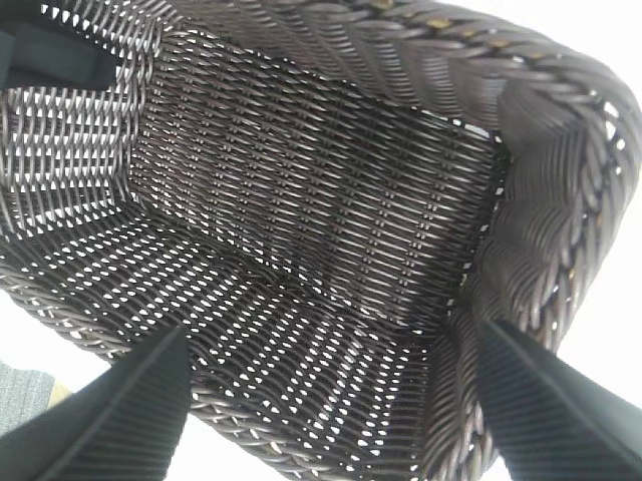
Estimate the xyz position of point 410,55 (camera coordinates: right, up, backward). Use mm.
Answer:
(33, 66, -195)

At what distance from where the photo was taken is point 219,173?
326 mm

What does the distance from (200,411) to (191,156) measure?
0.17 metres

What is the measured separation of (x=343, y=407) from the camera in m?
0.24

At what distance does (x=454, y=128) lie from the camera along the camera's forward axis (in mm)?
278

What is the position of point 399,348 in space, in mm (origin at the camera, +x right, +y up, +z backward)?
(42, -67, -289)

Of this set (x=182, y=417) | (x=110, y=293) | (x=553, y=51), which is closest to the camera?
(x=182, y=417)

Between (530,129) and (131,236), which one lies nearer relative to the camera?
(530,129)

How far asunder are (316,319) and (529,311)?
14.9 cm

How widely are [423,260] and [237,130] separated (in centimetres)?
13.9

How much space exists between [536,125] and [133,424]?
0.18m

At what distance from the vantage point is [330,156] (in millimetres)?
304

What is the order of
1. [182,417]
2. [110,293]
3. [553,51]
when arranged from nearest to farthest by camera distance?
[182,417] < [553,51] < [110,293]

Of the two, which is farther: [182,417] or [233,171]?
[233,171]

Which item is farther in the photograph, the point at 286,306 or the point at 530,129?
the point at 286,306

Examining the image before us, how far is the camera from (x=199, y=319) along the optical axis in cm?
27.5

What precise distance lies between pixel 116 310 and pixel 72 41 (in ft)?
0.47

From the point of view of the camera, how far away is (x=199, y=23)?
1.037 ft

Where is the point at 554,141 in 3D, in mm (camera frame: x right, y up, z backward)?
(86, 33, -195)

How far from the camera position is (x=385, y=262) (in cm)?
29.5

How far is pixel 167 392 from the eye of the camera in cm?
10.6

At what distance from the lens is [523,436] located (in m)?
0.10

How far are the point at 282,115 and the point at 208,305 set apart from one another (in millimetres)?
120
